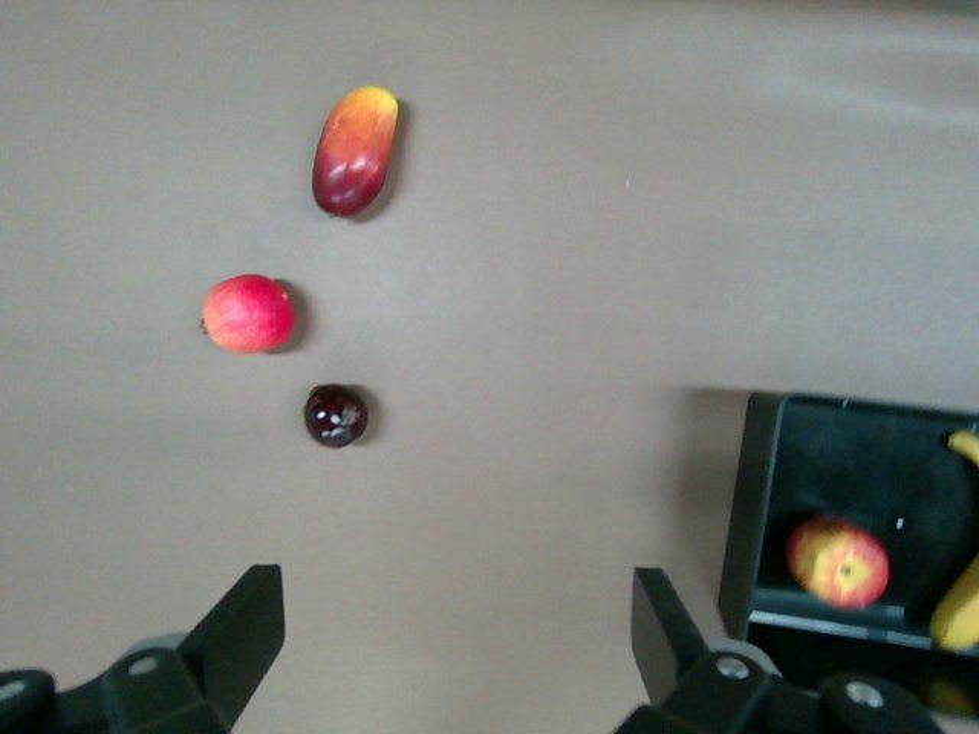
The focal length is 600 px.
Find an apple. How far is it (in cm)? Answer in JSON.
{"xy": [837, 558], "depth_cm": 48.9}
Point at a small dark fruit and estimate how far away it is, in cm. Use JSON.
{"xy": [334, 412], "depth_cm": 54.7}
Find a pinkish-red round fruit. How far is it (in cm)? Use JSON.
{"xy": [250, 317], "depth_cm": 53.9}
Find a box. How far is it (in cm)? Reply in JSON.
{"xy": [872, 465], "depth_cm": 54.3}
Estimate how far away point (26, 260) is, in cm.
62.4
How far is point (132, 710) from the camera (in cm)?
9.1
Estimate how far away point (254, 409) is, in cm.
61.1
